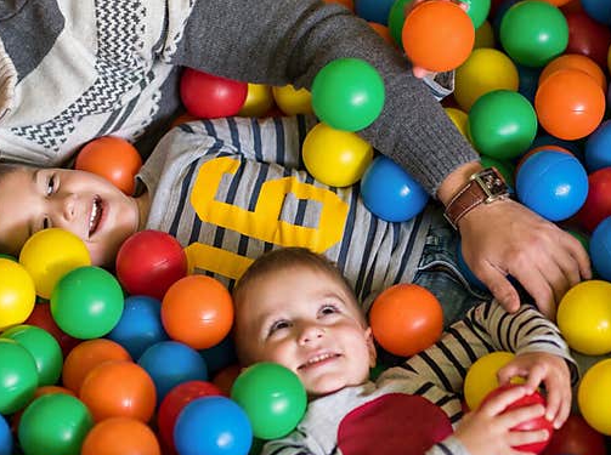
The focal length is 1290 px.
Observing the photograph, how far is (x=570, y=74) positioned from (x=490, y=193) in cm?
28

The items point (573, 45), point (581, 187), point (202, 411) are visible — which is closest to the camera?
point (202, 411)

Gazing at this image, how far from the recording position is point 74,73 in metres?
2.10

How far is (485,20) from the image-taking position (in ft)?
7.66

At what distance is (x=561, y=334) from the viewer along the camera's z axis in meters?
1.79

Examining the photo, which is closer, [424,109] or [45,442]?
[45,442]

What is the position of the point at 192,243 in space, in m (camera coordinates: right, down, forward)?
(-0.18, 0.03, 2.07)

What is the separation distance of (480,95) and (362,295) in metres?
0.43

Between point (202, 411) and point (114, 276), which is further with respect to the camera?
point (114, 276)

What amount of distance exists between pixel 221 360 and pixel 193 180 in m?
0.32

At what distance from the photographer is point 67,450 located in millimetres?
1646

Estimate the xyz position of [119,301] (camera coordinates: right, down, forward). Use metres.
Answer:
(-0.27, 0.11, 1.88)

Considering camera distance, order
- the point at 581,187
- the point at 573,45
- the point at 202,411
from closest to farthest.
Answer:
the point at 202,411 → the point at 581,187 → the point at 573,45

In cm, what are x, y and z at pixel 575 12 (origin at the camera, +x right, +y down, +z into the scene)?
(48, -39, 234)

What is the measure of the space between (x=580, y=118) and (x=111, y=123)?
783 millimetres

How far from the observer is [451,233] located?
6.71 feet

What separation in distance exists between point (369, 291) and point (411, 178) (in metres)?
0.19

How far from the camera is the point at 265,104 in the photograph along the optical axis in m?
2.31

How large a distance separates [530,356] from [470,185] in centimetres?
36

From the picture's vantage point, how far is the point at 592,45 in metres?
2.28

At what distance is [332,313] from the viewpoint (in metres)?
1.78

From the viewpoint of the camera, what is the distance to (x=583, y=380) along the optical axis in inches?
66.8

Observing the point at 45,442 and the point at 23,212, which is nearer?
the point at 45,442
